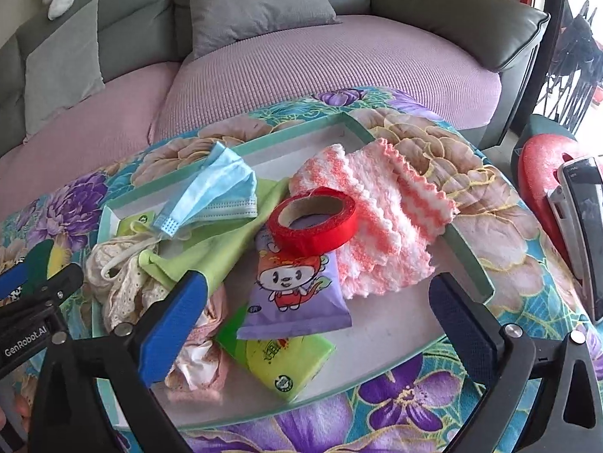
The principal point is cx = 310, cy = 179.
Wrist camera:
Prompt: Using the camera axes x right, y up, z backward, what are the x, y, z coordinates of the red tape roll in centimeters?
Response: (0.5, -2.5, -15.2)

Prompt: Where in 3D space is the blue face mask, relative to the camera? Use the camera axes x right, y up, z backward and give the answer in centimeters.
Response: (-7.2, 0.2, -19.3)

